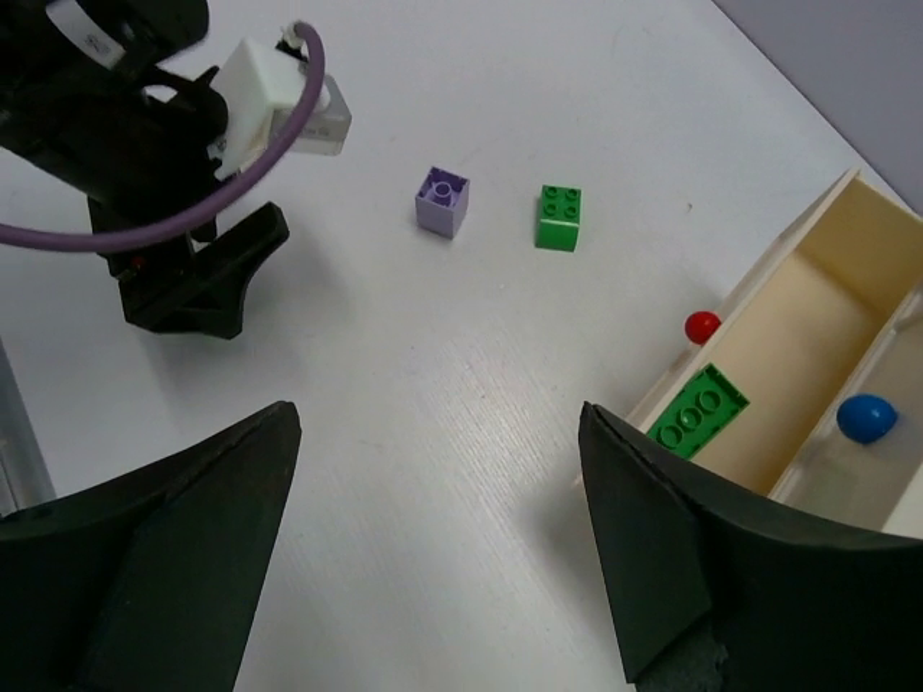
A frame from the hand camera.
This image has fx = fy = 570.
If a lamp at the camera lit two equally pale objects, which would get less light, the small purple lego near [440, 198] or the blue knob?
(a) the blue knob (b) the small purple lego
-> b
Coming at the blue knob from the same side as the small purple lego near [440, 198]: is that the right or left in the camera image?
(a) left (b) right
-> a
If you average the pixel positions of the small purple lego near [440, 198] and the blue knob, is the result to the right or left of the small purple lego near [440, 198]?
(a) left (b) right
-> b
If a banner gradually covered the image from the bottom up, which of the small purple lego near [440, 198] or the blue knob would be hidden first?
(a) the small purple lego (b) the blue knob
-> b
